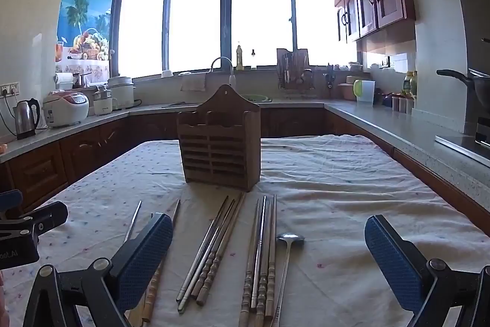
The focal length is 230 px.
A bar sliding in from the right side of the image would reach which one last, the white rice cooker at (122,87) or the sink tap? the white rice cooker
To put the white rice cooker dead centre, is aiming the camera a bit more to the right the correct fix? no
